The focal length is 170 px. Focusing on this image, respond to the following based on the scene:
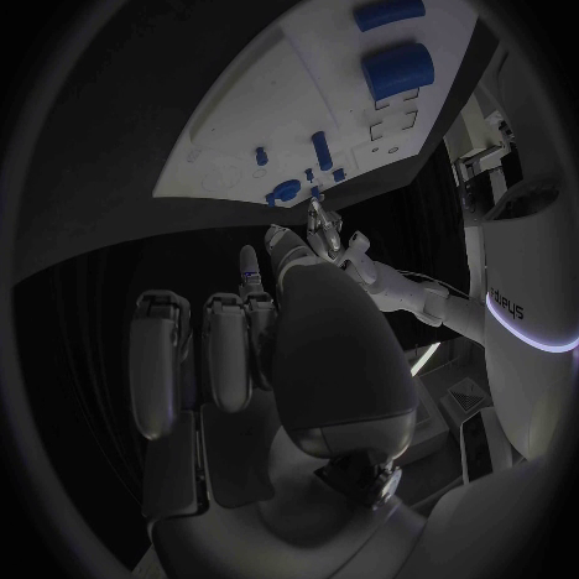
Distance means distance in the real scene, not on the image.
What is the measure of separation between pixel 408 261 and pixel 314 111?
4.903 ft

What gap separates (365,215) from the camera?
3.595 ft

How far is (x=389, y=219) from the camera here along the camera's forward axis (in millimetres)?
1128

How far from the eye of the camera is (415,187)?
103.5cm

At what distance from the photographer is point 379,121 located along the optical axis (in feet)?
0.480

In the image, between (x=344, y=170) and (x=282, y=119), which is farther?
(x=344, y=170)

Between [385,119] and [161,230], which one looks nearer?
[385,119]

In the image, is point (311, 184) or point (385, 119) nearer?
point (385, 119)

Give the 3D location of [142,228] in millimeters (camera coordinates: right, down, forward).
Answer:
(-278, -92, 230)

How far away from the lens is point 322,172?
1.011 feet

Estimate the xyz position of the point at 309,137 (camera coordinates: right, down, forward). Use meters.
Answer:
(0.026, -0.148, 0.169)

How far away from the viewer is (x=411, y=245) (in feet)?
3.875

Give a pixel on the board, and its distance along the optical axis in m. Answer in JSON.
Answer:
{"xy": [253, 108], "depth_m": 0.105}

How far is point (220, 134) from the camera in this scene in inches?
4.68

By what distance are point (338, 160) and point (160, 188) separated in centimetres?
29.1

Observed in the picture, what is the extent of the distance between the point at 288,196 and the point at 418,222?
4.437 feet

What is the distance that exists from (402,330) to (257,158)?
57.51 inches

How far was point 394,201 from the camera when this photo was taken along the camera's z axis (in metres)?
1.165
